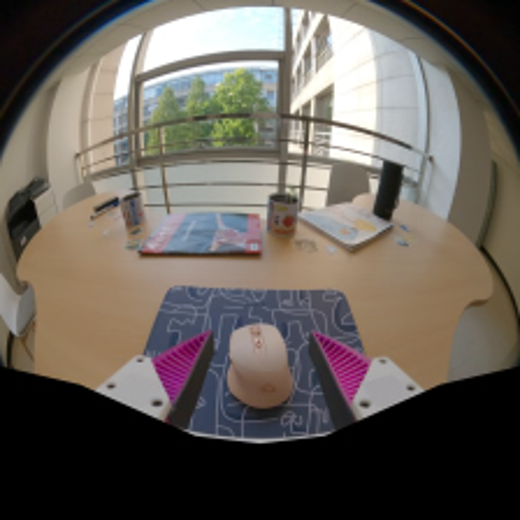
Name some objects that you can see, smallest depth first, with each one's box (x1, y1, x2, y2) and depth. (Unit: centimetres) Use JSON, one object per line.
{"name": "dark blue mouse pad", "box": [144, 286, 364, 439], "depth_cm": 29.6}
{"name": "white and red mug", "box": [267, 193, 299, 237], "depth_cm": 45.6}
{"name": "red and blue magazine", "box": [139, 211, 262, 255], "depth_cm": 49.1}
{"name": "white and red mug", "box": [121, 193, 144, 228], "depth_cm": 50.2}
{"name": "black cylindrical speaker", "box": [374, 160, 404, 221], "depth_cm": 54.9}
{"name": "white book", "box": [299, 202, 392, 251], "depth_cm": 55.1}
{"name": "white chair", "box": [325, 162, 369, 207], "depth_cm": 125.7}

